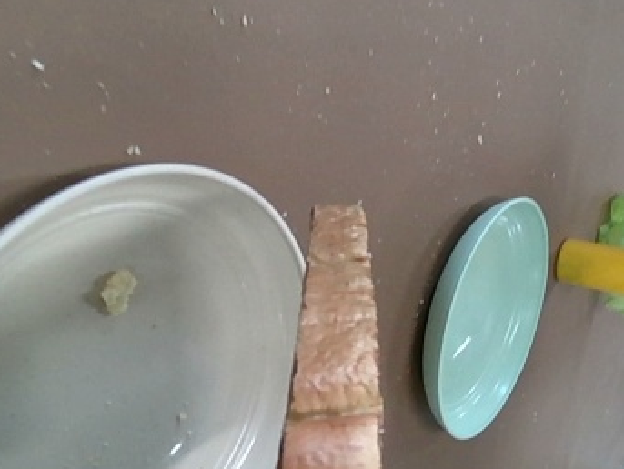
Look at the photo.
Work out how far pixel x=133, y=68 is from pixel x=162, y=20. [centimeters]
2 centimeters

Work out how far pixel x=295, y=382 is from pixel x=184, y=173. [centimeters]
16 centimeters

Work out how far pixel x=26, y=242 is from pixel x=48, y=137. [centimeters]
4 centimeters

